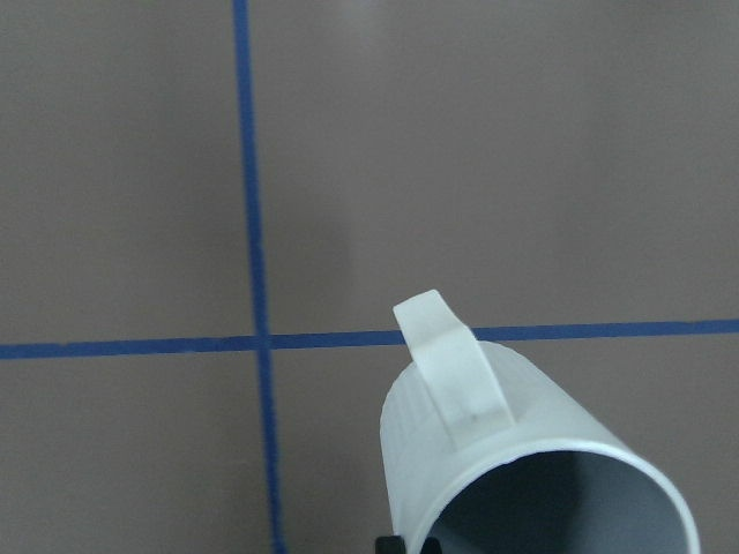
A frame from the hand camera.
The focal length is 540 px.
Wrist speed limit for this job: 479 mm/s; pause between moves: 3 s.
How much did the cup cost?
The photo can't tell.
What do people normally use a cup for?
A cup is normally used for holding drinks.
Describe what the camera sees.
A pale, hollow object with a rounded rim and a raised, flat strip on its side is in the lower right of the view. Behind it is a plain grey-brown surface with two blue lines that cross each other. A small dark shape shows at the bottom edge.
How far would I have to move to get from the cup @ (x=486, y=427) to the point at (x=161, y=49) in a straight line?
341 millimetres.
From the camera, how far is the point at (x=161, y=49)?
367 millimetres.
The cup @ (x=486, y=427) is how far from the camera?
155 millimetres.
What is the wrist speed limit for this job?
The wrist speed limit is 479 mm/s.
